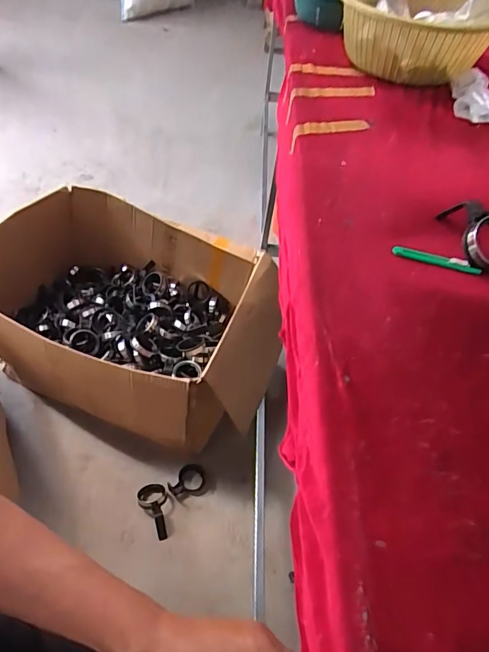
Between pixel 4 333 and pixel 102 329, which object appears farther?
pixel 102 329

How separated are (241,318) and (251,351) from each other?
8.5 cm

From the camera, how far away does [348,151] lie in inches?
31.37

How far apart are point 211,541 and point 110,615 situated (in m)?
0.726

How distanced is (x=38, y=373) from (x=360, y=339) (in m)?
0.845

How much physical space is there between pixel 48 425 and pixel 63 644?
2.712 feet

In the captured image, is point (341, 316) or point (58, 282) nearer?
point (341, 316)

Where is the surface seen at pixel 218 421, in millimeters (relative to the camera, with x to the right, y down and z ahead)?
(-69, 252, 1097)

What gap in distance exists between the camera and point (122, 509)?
100.5cm

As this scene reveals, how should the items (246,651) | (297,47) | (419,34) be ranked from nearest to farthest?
(246,651) → (419,34) → (297,47)

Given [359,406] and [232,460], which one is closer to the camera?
[359,406]

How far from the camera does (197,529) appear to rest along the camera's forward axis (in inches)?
39.07

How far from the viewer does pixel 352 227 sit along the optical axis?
646 mm

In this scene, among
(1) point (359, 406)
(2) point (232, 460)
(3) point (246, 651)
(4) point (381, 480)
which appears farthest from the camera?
(2) point (232, 460)

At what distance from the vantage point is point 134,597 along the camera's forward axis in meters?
0.327

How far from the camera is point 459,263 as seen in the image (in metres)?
0.619

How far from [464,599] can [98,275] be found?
1.264 metres

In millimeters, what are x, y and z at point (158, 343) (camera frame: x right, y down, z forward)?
(-218, 49, 1079)

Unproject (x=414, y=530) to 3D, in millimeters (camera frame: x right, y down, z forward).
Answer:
(151, 183, 376)

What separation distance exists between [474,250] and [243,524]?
0.760 meters

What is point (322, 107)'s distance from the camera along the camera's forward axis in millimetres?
962

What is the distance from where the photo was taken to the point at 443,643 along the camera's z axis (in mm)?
320

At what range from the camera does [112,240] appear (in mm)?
1308
